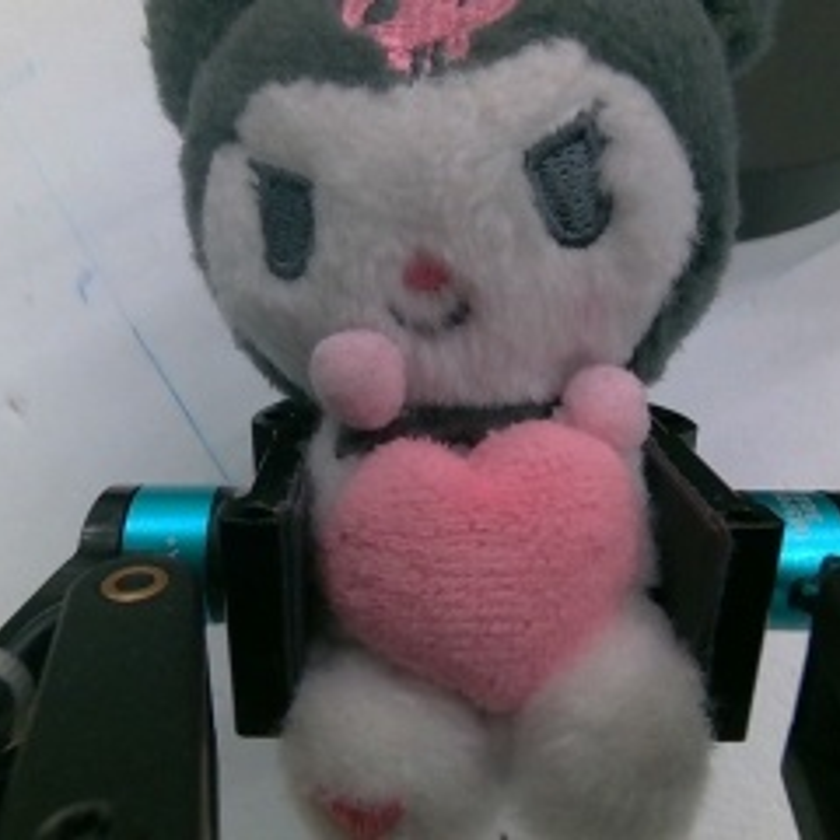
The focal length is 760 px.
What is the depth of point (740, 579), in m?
0.073
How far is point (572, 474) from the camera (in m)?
0.066
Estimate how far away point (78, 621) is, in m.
0.065
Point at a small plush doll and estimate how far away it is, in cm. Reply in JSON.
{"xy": [460, 155], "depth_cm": 5.8}
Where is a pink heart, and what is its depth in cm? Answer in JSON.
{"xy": [481, 544], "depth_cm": 6.5}
